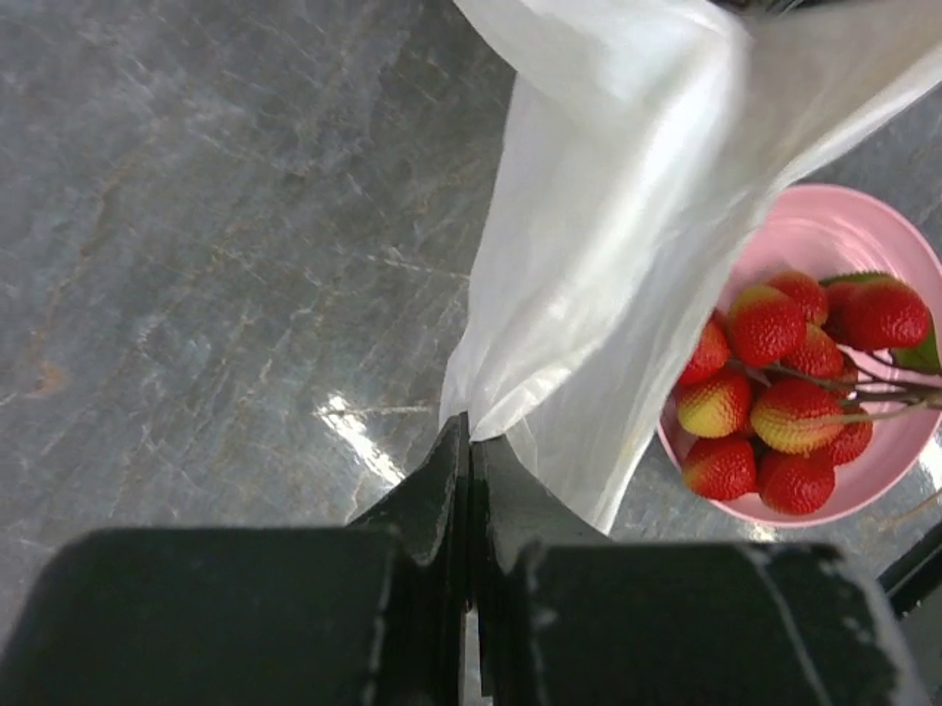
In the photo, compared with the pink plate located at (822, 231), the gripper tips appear lower.
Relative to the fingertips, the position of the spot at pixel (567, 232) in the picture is higher.
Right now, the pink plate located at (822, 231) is 29.7 cm from the gripper tips.
